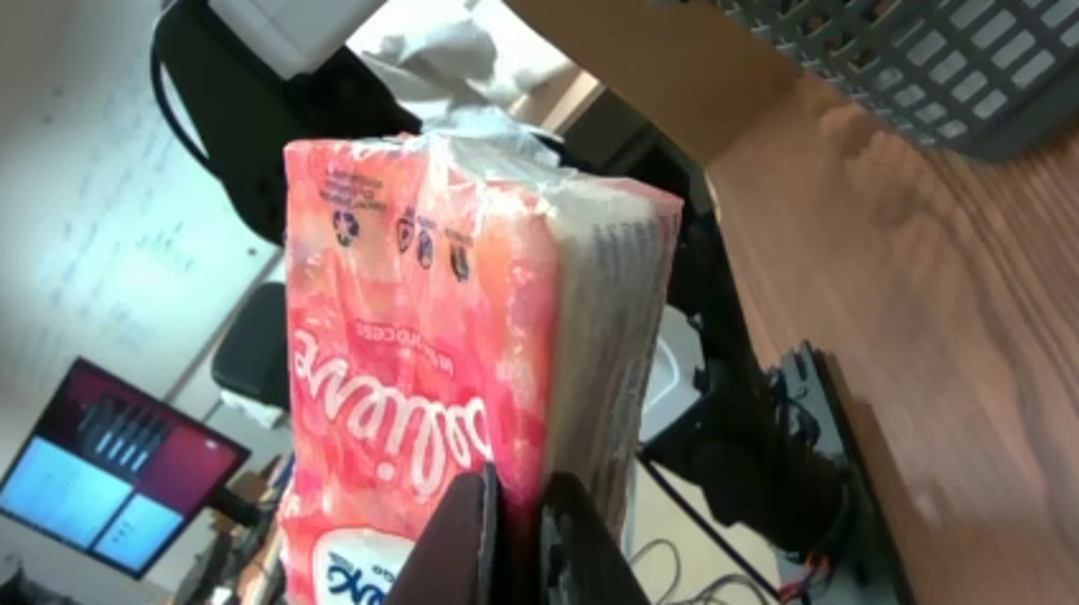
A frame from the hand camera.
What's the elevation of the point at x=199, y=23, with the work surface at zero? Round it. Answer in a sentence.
Its height is 46cm.
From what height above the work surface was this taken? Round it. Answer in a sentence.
It's 41cm up.
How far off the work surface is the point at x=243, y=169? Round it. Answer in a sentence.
It's 41cm up.
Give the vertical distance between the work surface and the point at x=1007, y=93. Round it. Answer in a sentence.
It's 5cm up.
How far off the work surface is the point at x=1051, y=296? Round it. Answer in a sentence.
Its height is 0cm.
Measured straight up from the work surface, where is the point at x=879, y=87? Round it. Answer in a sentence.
It's 12cm up.
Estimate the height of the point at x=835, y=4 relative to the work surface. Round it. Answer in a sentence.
It's 19cm up.
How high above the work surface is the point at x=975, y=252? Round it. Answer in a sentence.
It's 0cm up.
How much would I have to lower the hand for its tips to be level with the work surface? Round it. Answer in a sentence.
I'd estimate 36cm.
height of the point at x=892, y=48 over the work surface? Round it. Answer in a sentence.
Its height is 14cm.
